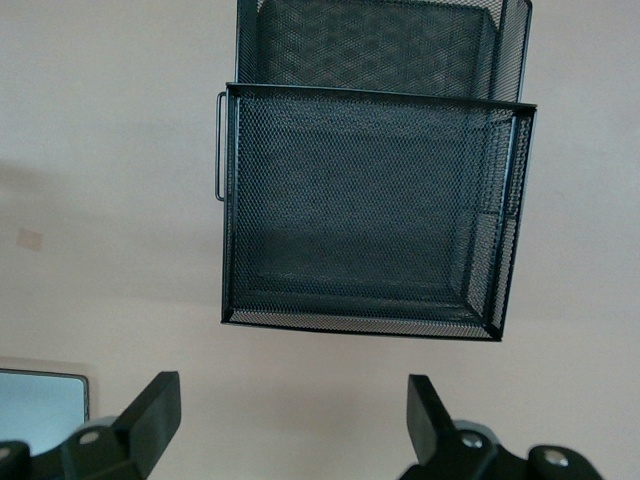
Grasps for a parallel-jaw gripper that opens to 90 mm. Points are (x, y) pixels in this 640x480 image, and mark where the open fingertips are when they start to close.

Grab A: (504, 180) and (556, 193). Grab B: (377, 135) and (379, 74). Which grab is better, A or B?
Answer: B

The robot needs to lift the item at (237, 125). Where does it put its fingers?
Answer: [[219, 209], [270, 212]]

